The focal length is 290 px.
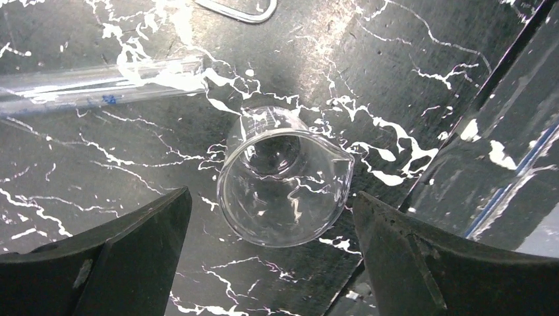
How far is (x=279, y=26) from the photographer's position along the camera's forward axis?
163 millimetres

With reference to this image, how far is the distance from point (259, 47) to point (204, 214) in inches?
4.64

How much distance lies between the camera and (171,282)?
12.1 cm

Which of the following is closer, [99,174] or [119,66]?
[119,66]

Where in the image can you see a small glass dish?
(283, 178)

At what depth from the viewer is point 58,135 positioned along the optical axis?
0.17 meters

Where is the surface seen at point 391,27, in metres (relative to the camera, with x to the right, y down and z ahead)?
(0.071, -0.080, 0.171)

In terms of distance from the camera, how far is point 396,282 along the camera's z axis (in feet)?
0.31

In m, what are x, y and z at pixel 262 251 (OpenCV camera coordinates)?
(-0.009, 0.069, 0.219)

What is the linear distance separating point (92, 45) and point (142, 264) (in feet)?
0.42

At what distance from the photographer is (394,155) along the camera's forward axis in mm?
203

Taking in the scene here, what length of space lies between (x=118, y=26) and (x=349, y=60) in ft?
0.43

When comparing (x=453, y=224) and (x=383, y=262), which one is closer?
(x=383, y=262)

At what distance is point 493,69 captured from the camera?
188 millimetres

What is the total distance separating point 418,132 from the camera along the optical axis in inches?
7.82

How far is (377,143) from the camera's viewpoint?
0.20 meters

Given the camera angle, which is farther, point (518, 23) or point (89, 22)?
point (518, 23)

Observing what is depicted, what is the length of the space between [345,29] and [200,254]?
183mm

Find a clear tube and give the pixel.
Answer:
(99, 85)
